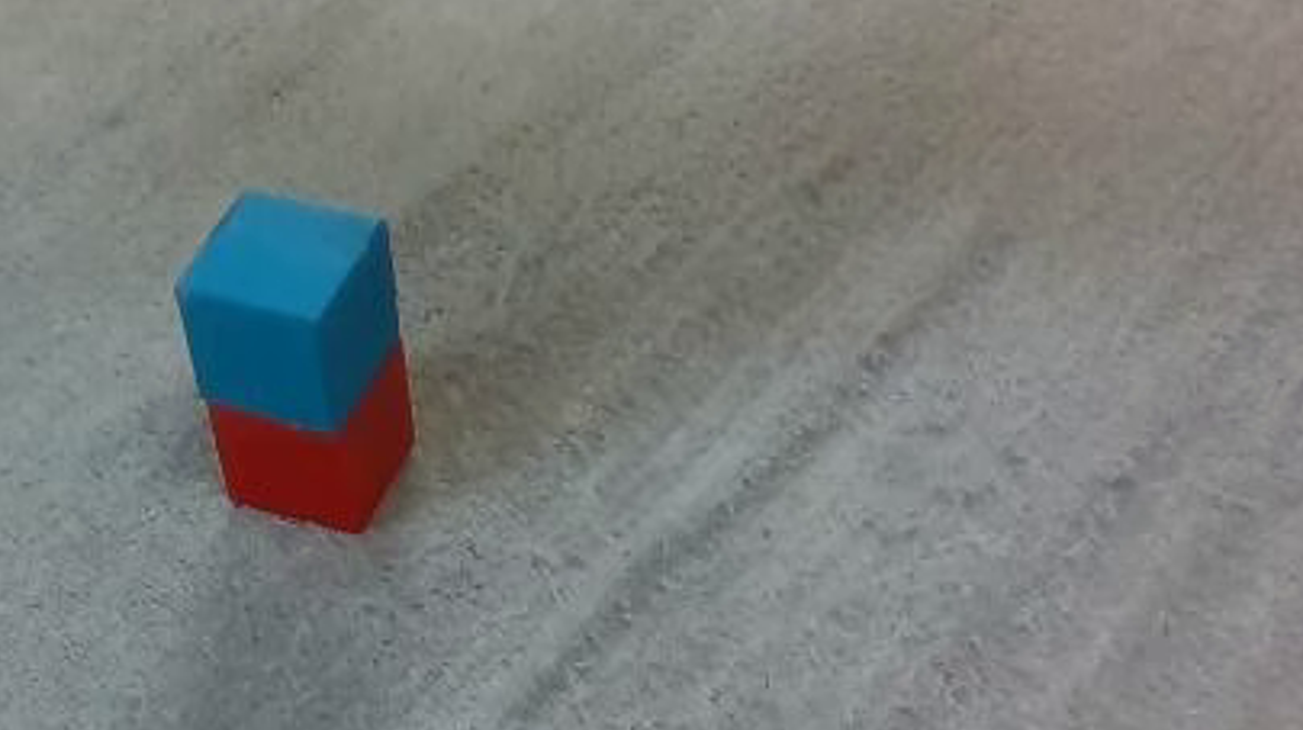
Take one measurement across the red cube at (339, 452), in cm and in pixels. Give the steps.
True size ≈ 5.3 cm
Opposite edges: (225, 487), (413, 431)
Size in the image = sqrt((413 - 225)^2 + (487 - 431)^2) = 196 px
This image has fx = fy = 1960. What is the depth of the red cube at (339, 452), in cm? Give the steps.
Depth = focal length * true size / size in the image = 1960 * 5.3 / 196 = 53.0 cm
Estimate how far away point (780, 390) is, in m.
0.545
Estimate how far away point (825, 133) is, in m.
0.620
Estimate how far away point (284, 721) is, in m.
0.483
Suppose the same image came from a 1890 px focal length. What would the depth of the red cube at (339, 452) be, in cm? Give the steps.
Depth = focal length * true size / size in the image = 1890 * 5.3 / 196 = 51.1 cm
